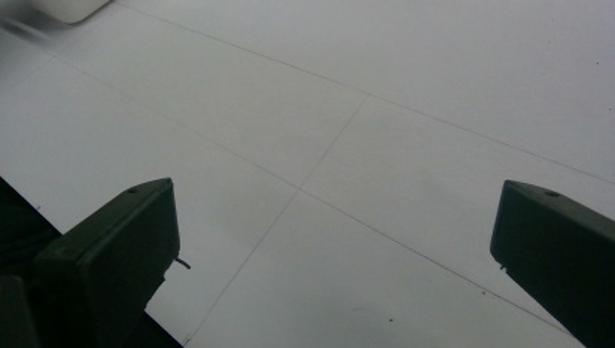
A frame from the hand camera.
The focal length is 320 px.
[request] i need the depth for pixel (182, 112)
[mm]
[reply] about 260 millimeters
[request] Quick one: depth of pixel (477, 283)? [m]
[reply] about 0.170 meters
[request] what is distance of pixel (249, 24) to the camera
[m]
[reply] about 0.308 meters
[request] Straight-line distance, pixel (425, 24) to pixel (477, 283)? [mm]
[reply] about 214 millimeters
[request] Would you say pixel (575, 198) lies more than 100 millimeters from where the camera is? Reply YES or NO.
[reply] YES
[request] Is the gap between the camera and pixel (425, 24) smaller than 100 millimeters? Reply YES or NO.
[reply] NO
